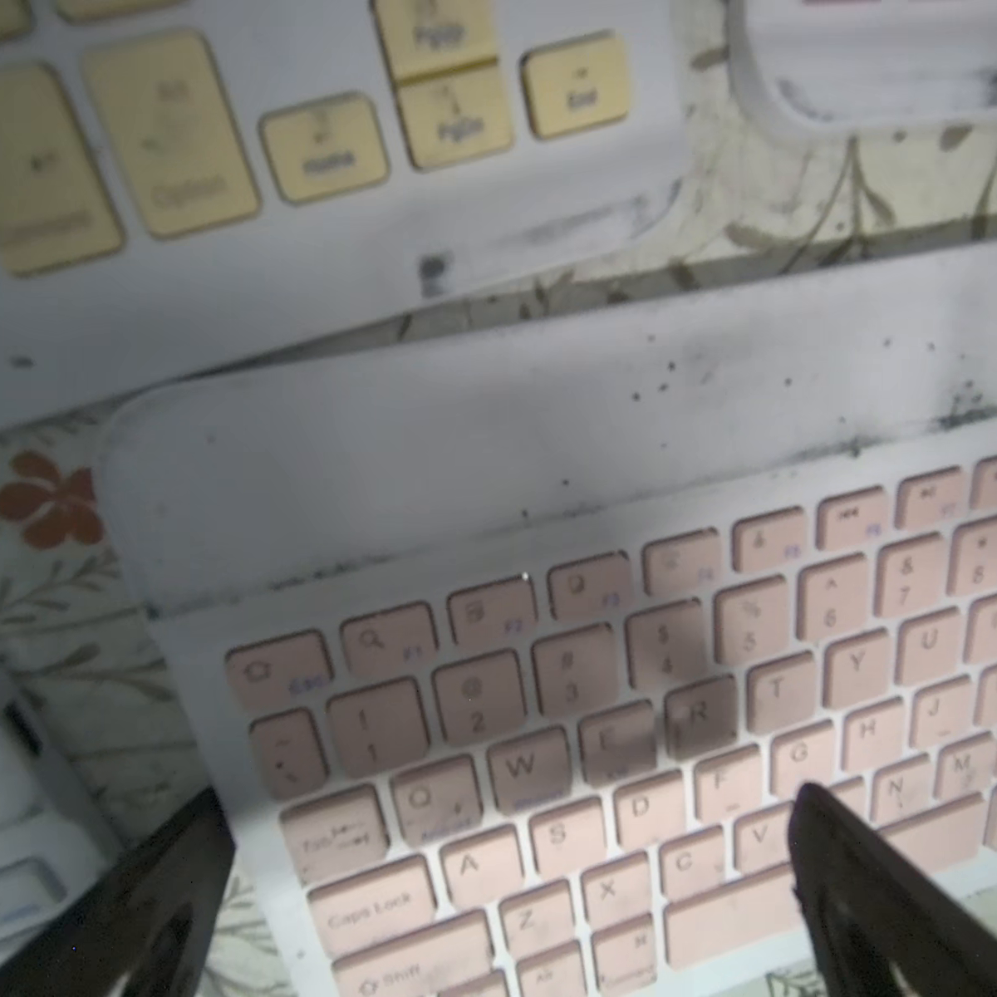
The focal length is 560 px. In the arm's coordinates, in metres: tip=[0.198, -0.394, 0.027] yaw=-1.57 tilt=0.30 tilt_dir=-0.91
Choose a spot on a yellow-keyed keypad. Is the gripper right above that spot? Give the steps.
Yellow-keyed keypad: pixel (2, 115)
Where the gripper would land: (500, 788)
Gap right in the picture ≈ -0.056 m
Gap up in the picture ≈ 0.096 m
Picture right, in the arm's axes = (cos(yaw), sin(yaw)) = (cos(-1.57), sin(-1.57)) = (0.001, -1.000)
Picture up, in the arm's axes = (-sin(yaw), cos(yaw)) = (1.000, 0.001)
Move = gap right * picture right + gap up * picture up = -0.056 * (0.001, -1.000) + 0.096 * (1.000, 0.001) = (0.096, 0.056) m
Target = tip + move = (0.198, -0.394) + (0.096, 0.056) = (0.294, -0.338) m
Distance to move = sqrt(0.096^2 + 0.056^2) = 0.111 m
Lined up (within 0.02 m)? 0.111 >= 0.02, so no
